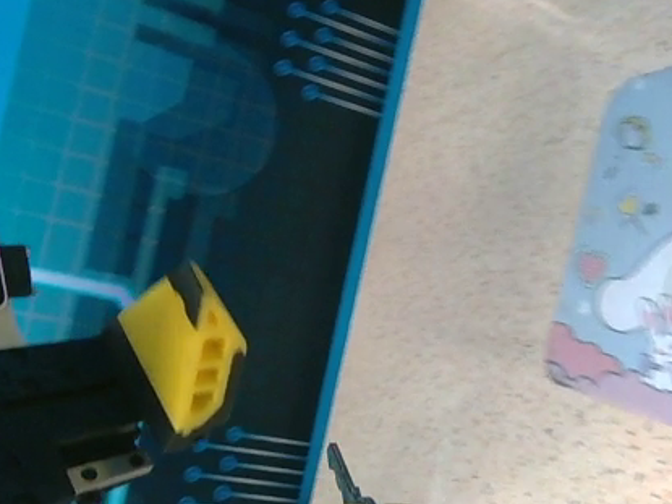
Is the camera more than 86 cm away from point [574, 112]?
No
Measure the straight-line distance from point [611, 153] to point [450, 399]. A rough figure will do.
27 cm
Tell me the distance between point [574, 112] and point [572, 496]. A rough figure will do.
24 cm
